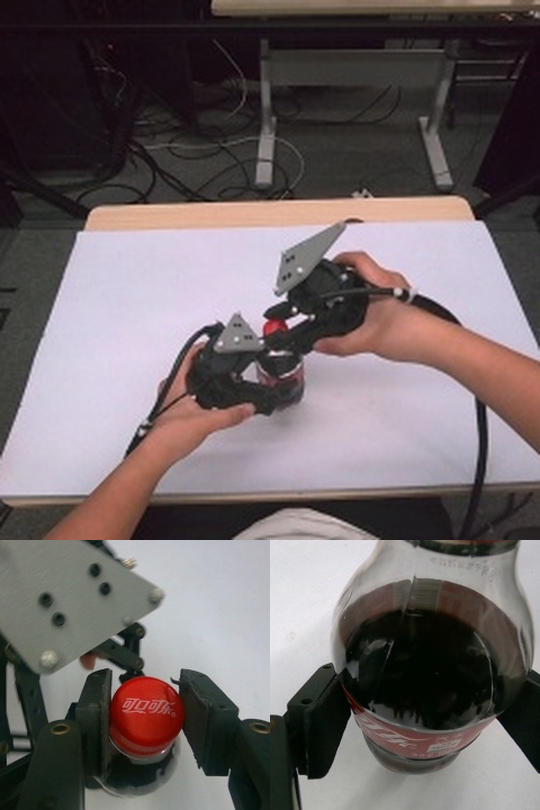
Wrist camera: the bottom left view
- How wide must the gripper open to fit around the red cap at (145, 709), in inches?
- 1.2 inches
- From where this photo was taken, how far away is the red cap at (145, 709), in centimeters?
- 9.6 centimeters
